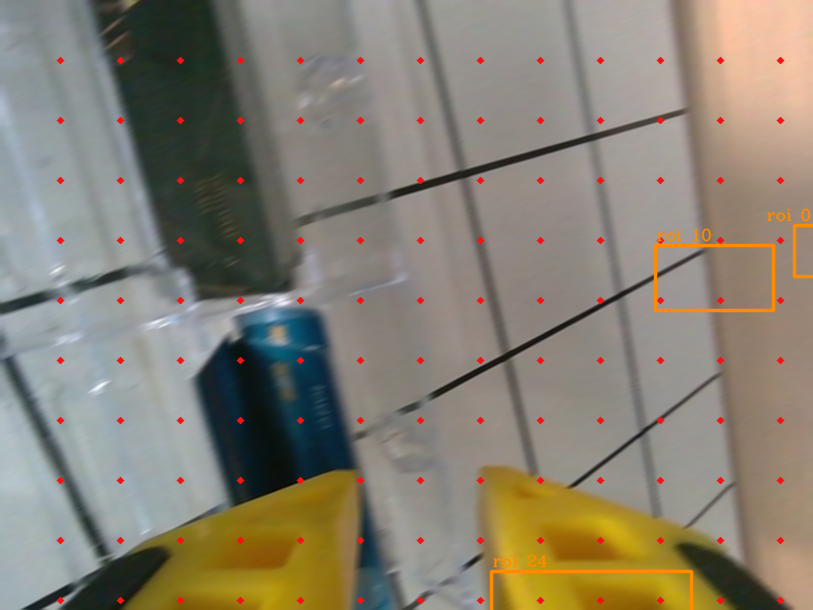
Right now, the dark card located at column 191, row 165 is 9.1 cm from the gripper tips.
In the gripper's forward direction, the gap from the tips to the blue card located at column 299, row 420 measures 4.0 cm.
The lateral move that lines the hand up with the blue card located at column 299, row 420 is 3.1 cm to the left.
